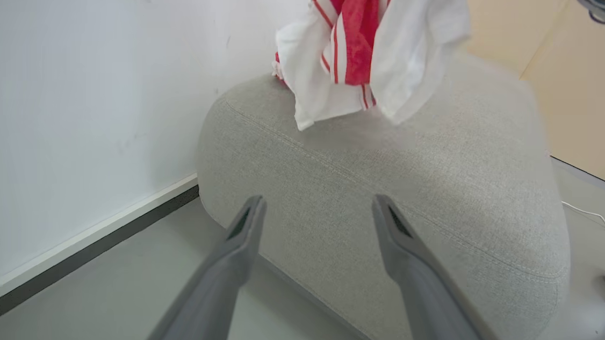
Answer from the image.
3D distance between the dark baseboard located at <80, 258> and the grey seat located at <398, 181> - 57 centimeters
sensor-to-dark baseboard located at <80, 258> distance - 48 centimeters
measured depth of pixel <153, 159> - 53 centimeters
larger camera distance the grey seat located at <398, 181> or pixel <470, 105> - Pixel <470, 105>
direct distance pixel <89, 195>–pixel <153, 159> - 12 centimeters
depth order pixel <132, 244> vs pixel <173, 15> - farther - Pixel <132, 244>
more distant of pixel <409, 137> / pixel <89, 195> - Pixel <89, 195>
estimated depth of pixel <51, 191> - 40 centimeters
